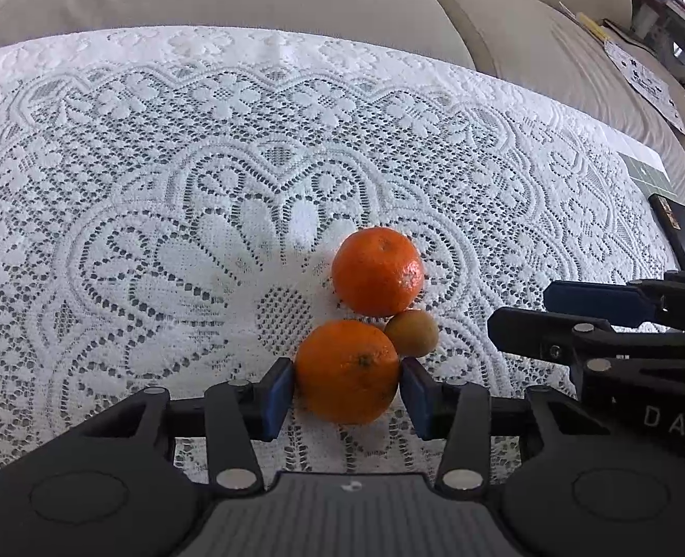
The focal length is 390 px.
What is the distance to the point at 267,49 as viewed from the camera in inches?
11.48

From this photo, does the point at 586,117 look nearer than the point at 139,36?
No

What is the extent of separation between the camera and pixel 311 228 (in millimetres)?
213

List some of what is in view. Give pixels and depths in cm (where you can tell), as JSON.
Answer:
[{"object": "small brown fruit", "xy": [412, 333], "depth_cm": 17.8}, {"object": "white lace tablecloth", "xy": [142, 189]}]

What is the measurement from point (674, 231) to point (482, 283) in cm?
35.0

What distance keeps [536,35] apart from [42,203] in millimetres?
757

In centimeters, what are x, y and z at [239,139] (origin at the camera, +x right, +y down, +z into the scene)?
(-6.6, -8.9, 23.1)

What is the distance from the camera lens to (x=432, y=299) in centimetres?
21.1

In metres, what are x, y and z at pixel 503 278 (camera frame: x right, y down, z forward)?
(0.104, 0.000, 0.234)

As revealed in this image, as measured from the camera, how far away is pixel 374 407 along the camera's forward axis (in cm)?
13.9

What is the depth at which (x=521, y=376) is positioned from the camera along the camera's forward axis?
0.666 ft

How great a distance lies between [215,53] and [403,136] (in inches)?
6.84

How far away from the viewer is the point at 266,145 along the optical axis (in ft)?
0.77

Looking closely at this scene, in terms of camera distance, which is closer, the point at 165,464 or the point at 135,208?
the point at 165,464

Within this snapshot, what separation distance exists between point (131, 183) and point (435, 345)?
191mm

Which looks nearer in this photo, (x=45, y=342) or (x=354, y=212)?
(x=45, y=342)

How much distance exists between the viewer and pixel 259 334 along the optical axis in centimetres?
17.6

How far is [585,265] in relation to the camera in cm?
26.6
